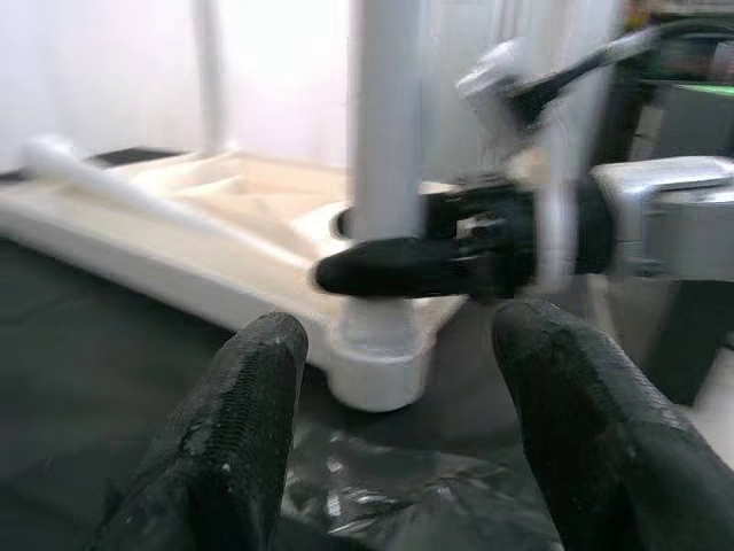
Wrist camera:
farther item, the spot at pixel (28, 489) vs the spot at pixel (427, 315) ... The spot at pixel (427, 315)
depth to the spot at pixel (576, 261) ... 8.8 inches
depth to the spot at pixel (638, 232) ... 8.4 inches
